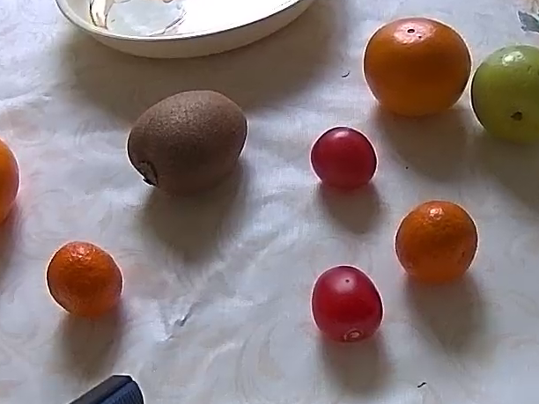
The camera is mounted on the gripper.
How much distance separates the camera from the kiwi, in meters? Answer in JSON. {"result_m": 0.303}
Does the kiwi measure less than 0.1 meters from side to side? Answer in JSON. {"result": true}
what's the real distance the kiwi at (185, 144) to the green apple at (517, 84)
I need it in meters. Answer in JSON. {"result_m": 0.167}
